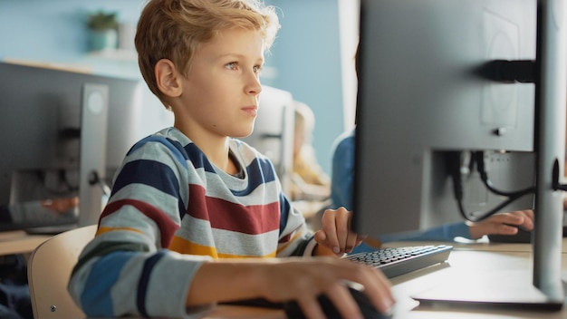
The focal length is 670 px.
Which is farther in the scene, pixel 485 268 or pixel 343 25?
pixel 343 25

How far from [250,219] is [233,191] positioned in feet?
0.18

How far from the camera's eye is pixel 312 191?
4047 mm

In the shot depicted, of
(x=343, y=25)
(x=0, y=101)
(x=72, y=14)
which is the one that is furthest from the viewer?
(x=343, y=25)

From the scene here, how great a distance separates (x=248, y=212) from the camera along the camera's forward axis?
111 cm

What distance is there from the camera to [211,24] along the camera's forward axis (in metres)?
1.11

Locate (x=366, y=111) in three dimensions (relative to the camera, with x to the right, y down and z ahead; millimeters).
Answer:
(81, -46, 652)

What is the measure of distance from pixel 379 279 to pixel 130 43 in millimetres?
4412

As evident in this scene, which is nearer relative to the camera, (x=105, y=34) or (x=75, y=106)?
(x=75, y=106)

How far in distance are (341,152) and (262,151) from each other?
0.28 m

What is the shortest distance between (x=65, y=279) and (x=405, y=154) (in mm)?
649

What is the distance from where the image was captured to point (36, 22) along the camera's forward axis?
13.8ft

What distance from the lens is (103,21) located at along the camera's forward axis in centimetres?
449

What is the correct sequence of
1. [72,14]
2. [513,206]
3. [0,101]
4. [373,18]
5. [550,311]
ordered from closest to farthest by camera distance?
[373,18] < [550,311] < [513,206] < [0,101] < [72,14]

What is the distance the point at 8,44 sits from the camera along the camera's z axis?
4.04 meters

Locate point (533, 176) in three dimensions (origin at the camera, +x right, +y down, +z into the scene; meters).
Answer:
(0.37, 0.02, 0.98)

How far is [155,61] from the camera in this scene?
1.20m

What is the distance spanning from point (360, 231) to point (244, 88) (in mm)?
525

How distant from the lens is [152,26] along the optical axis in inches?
46.3

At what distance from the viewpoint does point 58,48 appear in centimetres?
435

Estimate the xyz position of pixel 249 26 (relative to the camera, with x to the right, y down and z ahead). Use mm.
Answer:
(-58, -226, 1136)

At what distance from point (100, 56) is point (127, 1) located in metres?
0.46

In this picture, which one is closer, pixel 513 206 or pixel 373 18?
pixel 373 18
